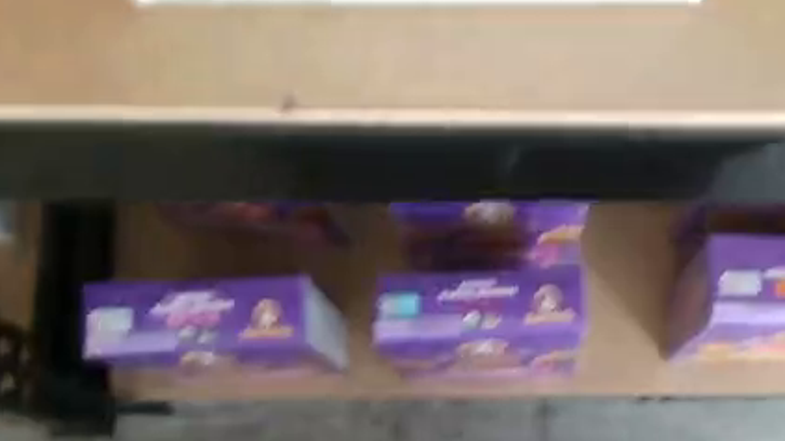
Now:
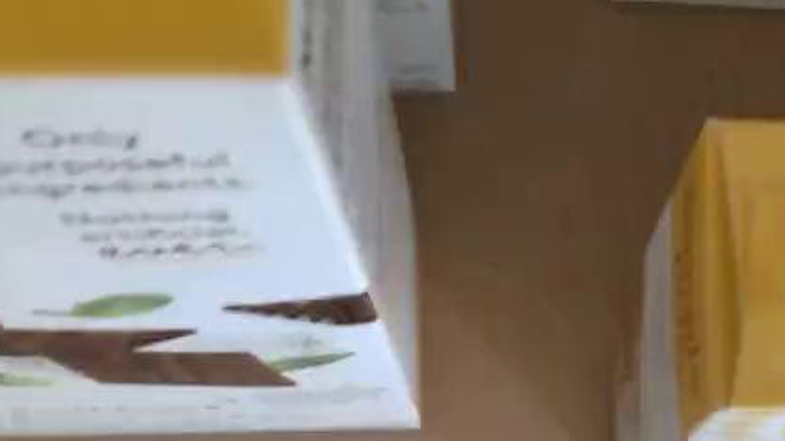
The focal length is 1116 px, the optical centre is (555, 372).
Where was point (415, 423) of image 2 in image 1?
out of view
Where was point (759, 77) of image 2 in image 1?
out of view
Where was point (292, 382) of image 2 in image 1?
out of view
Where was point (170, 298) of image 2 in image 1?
out of view
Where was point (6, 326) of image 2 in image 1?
out of view
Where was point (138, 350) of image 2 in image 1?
out of view
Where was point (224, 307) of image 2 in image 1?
out of view
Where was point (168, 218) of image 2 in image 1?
out of view
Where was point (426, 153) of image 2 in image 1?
out of view
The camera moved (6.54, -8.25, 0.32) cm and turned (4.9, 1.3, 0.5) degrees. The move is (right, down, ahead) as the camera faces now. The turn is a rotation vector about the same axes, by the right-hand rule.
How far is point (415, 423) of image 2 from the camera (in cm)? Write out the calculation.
Same point in image 1: out of view, so can't triangulate
Depth by eye ≈ 28.2 cm
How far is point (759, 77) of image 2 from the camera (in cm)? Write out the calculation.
Same point in image 1: out of view, so can't triangulate
Depth by eye ≈ 31.3 cm
